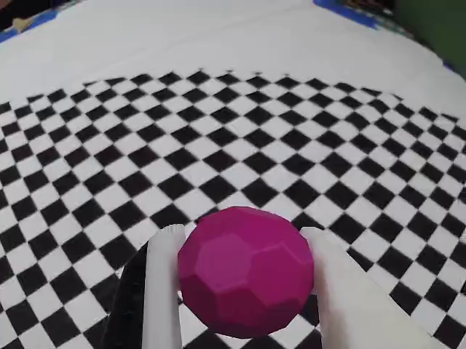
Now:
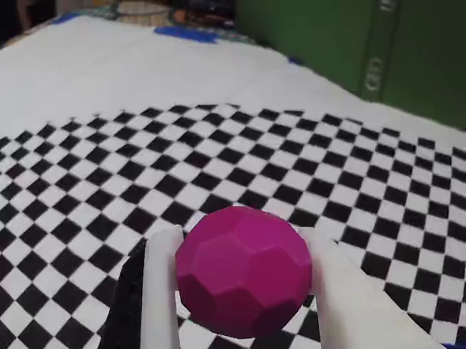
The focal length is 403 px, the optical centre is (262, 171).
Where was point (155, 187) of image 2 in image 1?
[321, 163]
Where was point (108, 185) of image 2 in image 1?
[269, 149]
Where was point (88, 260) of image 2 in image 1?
hidden
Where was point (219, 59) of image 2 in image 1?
[380, 46]
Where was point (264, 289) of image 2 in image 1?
moved
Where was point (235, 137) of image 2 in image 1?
[399, 130]
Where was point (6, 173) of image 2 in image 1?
[146, 112]
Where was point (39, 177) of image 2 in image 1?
[188, 124]
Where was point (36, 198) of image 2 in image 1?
[183, 146]
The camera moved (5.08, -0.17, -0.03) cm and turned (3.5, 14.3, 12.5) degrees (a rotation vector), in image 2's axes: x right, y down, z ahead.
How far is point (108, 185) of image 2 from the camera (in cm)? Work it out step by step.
Same point in image 1: (269, 149)
Lens distortion: too large to triangulate
Depth by eye ≈ 29.4 cm
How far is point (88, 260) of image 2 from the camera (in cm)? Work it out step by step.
Same point in image 1: hidden, so can't triangulate
Depth by eye ≈ 23.5 cm
